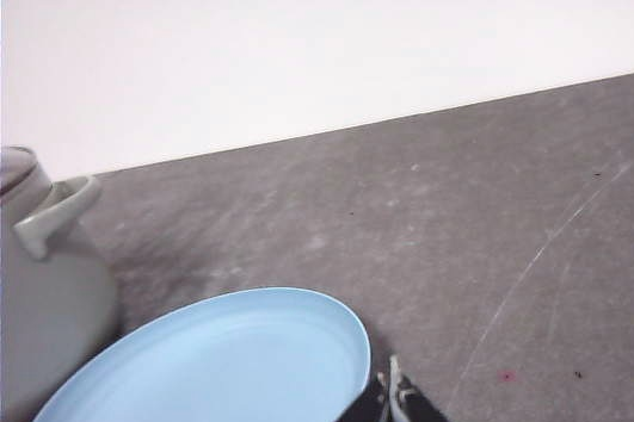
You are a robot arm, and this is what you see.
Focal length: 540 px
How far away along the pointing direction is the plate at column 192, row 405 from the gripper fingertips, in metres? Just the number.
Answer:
0.160
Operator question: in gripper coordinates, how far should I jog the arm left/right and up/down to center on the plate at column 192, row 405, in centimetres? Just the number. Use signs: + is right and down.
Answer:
(-11.8, 11.2)
